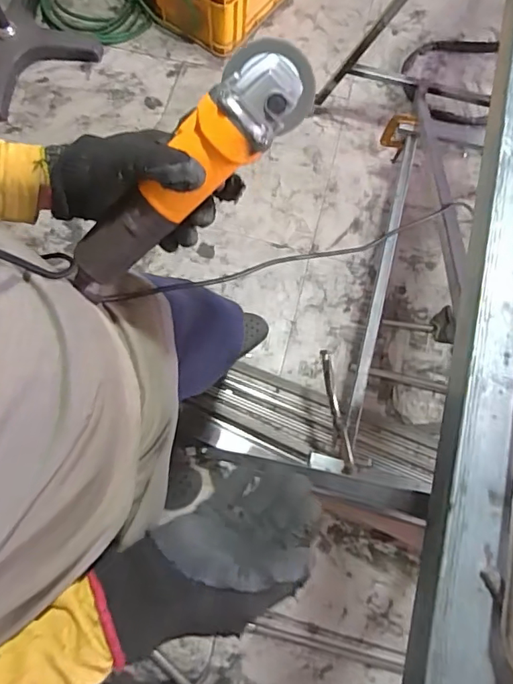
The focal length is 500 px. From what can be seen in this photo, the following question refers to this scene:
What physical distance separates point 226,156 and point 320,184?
4.258 feet

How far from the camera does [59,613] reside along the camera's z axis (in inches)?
15.11

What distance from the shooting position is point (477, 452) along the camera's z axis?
18.68 inches

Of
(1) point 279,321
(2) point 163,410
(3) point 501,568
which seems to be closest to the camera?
(3) point 501,568

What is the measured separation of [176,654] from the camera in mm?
1325

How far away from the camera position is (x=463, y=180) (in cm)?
165.0

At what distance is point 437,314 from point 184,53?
4.225 feet

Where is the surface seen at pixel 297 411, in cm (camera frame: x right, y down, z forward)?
(10.5, 16.5, 144.7)

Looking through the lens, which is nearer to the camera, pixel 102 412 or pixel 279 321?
pixel 102 412

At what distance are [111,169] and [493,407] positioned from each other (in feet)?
1.308

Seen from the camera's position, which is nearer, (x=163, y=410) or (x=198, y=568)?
(x=198, y=568)

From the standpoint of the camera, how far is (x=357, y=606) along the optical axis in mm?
1371

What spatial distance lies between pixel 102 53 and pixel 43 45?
218 millimetres

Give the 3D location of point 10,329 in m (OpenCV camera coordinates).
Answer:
(-0.153, -0.012, 0.302)

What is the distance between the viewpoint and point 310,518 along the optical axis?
18.51 inches

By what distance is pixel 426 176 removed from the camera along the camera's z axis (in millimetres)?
1683

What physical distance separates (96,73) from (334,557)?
68.91 inches

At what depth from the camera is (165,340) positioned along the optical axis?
595 millimetres

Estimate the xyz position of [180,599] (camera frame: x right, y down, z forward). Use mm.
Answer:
(-57, 175, 386)

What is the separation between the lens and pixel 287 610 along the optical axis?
138.1 centimetres

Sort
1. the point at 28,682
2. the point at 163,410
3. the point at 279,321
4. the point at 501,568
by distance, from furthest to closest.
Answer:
1. the point at 279,321
2. the point at 163,410
3. the point at 501,568
4. the point at 28,682

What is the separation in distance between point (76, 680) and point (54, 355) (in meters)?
0.220
